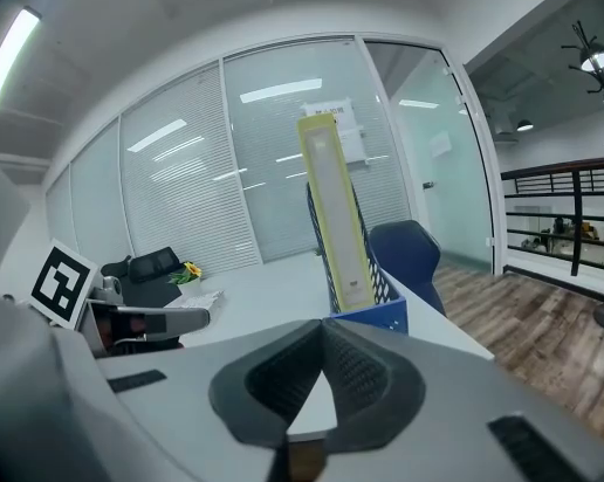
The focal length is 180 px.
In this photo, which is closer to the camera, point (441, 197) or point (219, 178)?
point (219, 178)

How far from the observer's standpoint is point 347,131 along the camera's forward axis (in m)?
1.02

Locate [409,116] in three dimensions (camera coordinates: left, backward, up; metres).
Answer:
(-1.329, -1.704, 1.584)

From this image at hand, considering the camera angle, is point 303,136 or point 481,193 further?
point 481,193

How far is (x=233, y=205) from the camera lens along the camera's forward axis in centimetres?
112.9

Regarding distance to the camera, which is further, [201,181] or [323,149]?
[201,181]

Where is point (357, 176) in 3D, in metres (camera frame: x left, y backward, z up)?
(-0.360, -1.078, 0.427)

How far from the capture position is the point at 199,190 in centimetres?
111.8

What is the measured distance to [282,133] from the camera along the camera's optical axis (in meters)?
1.06

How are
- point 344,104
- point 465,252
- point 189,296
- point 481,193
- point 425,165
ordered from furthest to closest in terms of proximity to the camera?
point 425,165, point 465,252, point 481,193, point 344,104, point 189,296

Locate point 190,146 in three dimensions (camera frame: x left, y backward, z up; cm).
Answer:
(81.4, -107.8, 66.1)

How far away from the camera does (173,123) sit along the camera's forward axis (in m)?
1.05

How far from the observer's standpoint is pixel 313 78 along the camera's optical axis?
3.232 ft

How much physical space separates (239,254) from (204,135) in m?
0.88

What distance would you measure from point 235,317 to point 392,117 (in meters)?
1.46

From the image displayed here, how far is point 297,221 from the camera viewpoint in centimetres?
114.2

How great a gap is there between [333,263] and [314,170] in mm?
92

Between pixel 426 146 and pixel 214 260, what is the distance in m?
2.45

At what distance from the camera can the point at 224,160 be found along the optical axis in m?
1.09

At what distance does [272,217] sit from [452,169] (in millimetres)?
1874

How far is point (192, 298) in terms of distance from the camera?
684 millimetres

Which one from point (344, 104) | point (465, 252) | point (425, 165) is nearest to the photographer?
point (344, 104)

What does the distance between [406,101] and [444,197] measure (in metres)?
1.31
